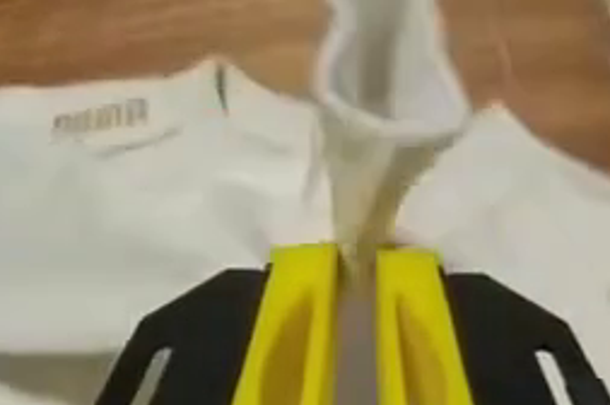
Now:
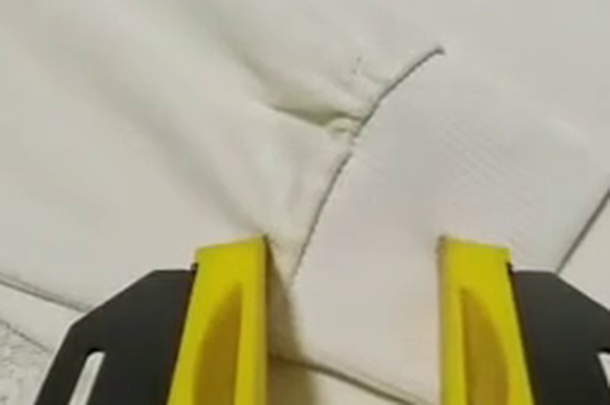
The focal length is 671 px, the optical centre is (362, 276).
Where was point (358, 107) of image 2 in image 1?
out of view
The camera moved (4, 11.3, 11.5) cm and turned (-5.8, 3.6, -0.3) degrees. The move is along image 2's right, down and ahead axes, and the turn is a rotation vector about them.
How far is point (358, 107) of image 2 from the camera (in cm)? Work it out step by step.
Match in image 1: out of view, so can't triangulate
Depth by eye ≈ 23.8 cm
